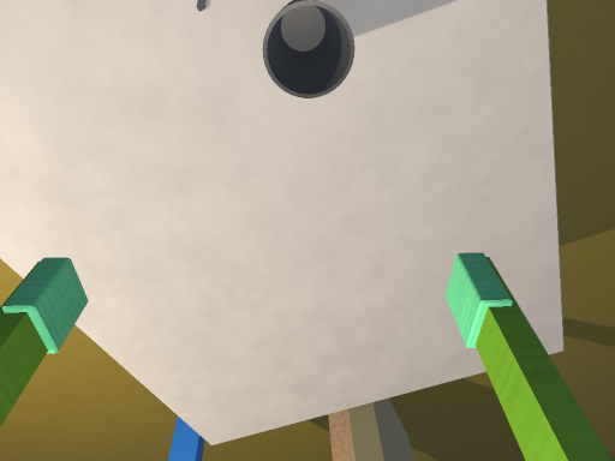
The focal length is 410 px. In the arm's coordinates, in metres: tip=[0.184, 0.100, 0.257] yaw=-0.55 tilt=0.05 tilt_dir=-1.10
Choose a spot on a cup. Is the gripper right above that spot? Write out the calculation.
Cup: pixel (308, 48)
Where the gripper would land: (276, 39)
Gap right in the picture ≈ 0.029 m
Gap up in the picture ≈ -0.015 m
Picture right, in the arm's axes = (cos(yaw), sin(yaw)) = (cos(-0.55), sin(-0.55)) = (0.853, -0.523)
Picture up, in the arm's axes = (-sin(yaw), cos(yaw)) = (0.523, 0.853)
Move = gap right · picture right + gap up · picture up = 0.029 · (0.853, -0.523) + (-0.015) · (0.523, 0.853) = (0.017, -0.028) m
Target = tip + move = (0.184, 0.100) + (0.017, -0.028) = (0.201, 0.072) m
Distance to move = √(0.017² + (-0.028)²) = 0.033 m
Lined up (within 0.02 m)? 0.033 ≥ 0.02, so no
